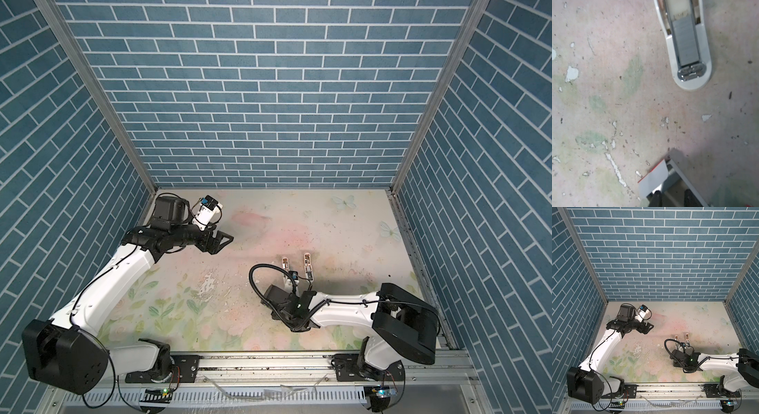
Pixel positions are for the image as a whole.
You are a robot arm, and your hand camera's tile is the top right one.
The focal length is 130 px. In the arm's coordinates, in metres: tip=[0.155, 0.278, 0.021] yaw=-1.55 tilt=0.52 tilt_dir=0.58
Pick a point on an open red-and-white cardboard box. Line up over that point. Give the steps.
Open red-and-white cardboard box: pixel (653, 179)
Spot straight below the gripper: (671, 194)
Error right in the image ≈ -0.015 m
Error up in the image ≈ 0.008 m
Image right, in the arm's axes = (cos(yaw), sin(yaw)) = (cos(-1.55), sin(-1.55)) = (0.021, -1.000)
Image up, in the arm's axes = (-sin(yaw), cos(yaw)) = (1.000, 0.021)
Move = error right · image right + error up · image up = -0.015 · (0.021, -1.000) + 0.008 · (1.000, 0.021) = (0.008, 0.015) m
Goal = tip + move = (0.155, 0.278) + (0.008, 0.015) = (0.163, 0.293) m
Length of the move = √(0.008² + 0.015²) = 0.017 m
Lined up already (within 0.02 m)? 0.017 < 0.02, so yes
